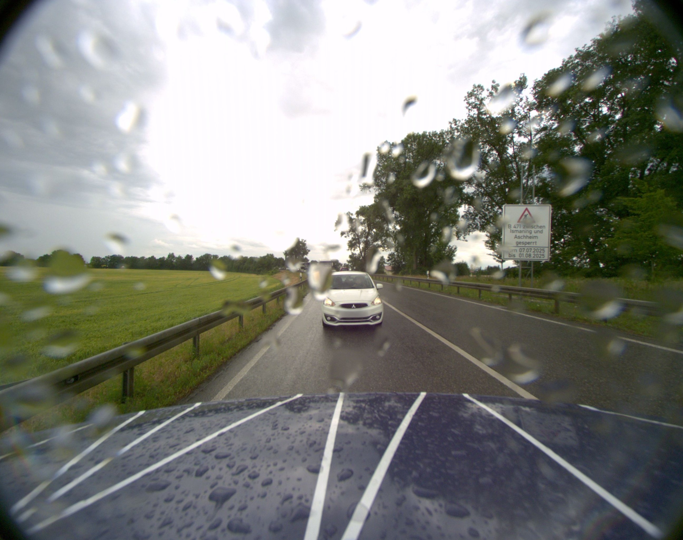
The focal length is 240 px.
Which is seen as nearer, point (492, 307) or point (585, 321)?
point (585, 321)

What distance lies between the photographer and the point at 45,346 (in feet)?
25.6

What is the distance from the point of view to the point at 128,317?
42.9 ft

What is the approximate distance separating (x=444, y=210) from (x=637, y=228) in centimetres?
5449

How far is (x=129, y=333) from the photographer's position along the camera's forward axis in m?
9.43

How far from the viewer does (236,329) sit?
607cm

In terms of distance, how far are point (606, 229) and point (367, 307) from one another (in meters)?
38.4

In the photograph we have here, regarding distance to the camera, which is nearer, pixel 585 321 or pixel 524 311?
pixel 585 321

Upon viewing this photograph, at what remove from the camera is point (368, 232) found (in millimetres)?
79103

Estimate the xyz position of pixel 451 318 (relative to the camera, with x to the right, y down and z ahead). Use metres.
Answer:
(3.49, 1.46, 7.68)

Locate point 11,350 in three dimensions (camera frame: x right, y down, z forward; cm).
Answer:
(-1061, 249, 769)

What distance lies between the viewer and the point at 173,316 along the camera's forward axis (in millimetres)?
12852

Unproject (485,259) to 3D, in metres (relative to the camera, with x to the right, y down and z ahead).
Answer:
(6.63, -0.64, 11.18)

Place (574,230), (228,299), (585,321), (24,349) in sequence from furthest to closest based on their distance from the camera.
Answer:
(574,230) → (228,299) → (24,349) → (585,321)

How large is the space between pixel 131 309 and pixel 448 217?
5511 centimetres

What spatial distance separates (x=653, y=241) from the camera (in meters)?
11.5

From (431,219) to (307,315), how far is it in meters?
49.2

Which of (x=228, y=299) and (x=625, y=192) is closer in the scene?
(x=228, y=299)

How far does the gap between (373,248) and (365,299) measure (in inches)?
2845

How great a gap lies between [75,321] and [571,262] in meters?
48.7

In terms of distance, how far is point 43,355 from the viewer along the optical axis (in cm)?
672

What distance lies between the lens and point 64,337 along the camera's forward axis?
29.9 feet

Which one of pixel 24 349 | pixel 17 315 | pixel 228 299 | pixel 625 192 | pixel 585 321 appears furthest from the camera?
pixel 625 192
